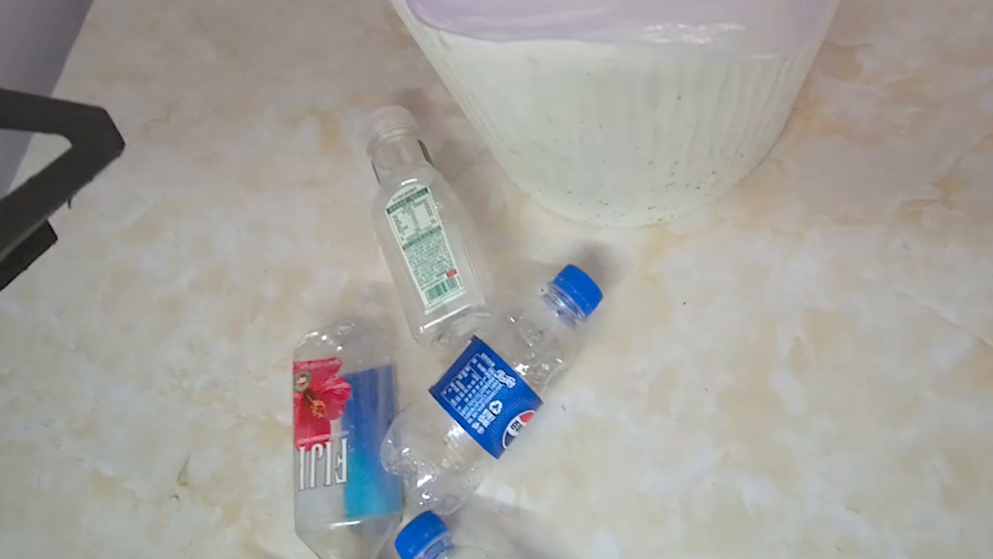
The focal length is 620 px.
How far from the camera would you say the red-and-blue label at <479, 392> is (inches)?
13.6 inches
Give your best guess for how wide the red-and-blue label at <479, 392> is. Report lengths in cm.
5.3 centimetres
